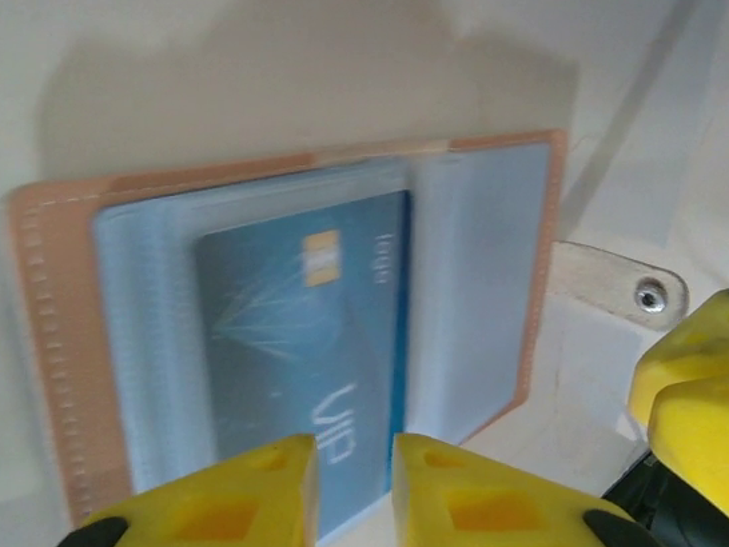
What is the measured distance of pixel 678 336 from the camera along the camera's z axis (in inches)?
4.75

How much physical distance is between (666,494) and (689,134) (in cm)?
26.5

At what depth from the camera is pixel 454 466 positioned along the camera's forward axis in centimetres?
7.8

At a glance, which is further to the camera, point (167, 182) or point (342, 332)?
point (342, 332)

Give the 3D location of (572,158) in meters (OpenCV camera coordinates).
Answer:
(0.076, -0.043, 0.195)

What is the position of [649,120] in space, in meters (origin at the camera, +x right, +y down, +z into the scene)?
(0.125, -0.067, 0.233)

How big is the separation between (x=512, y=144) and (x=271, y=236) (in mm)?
91

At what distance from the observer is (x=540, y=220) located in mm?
174

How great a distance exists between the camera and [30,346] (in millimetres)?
86

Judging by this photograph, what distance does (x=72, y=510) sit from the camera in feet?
0.32

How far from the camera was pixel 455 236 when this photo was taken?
143mm

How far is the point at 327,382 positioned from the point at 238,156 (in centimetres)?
5.3

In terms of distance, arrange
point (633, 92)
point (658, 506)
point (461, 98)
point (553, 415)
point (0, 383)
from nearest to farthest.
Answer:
point (0, 383) < point (461, 98) < point (633, 92) < point (553, 415) < point (658, 506)

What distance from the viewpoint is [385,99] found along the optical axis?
0.412 ft

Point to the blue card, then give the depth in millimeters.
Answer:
(306, 346), 111 millimeters

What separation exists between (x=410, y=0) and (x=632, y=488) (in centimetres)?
39.6

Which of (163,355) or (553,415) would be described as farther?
(553,415)

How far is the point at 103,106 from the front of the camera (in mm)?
84
